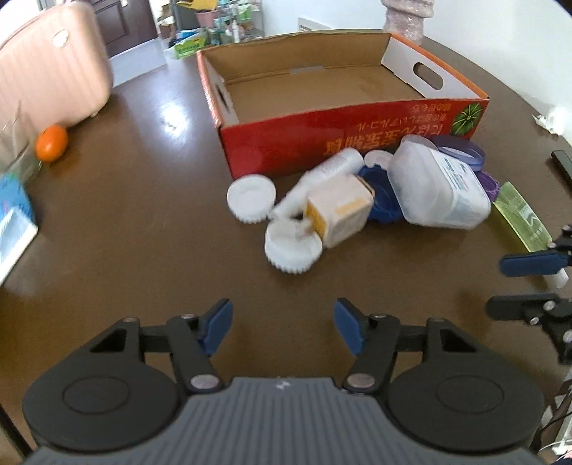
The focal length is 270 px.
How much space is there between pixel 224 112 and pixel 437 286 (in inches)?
9.28

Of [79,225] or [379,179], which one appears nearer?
[379,179]

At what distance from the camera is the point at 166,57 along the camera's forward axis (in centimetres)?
230.1

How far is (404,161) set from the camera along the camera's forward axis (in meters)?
0.19

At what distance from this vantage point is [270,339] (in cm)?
17.5

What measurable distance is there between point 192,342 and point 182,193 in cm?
19.7

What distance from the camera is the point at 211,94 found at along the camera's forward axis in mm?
210

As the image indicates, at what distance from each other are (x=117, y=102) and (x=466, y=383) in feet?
1.85

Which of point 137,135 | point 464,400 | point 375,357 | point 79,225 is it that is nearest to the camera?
point 464,400

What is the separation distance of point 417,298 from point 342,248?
73mm

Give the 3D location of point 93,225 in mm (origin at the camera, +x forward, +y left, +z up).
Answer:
(232, 204, 13)

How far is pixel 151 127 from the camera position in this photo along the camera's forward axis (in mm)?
315

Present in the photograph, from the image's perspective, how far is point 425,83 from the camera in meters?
0.32

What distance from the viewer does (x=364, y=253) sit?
0.21 meters

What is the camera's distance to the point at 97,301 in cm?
19.0

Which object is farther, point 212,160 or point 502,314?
point 212,160

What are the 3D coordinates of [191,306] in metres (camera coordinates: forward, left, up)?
(0.189, 0.070, -0.051)

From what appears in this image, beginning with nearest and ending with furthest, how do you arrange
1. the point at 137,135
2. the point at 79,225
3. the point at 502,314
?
the point at 502,314, the point at 79,225, the point at 137,135

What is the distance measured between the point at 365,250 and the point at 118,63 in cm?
427.8

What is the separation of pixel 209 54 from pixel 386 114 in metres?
0.26

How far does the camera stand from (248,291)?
19.3cm

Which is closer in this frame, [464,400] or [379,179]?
[464,400]

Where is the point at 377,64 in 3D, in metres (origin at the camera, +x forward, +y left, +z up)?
(0.389, -0.169, 0.314)
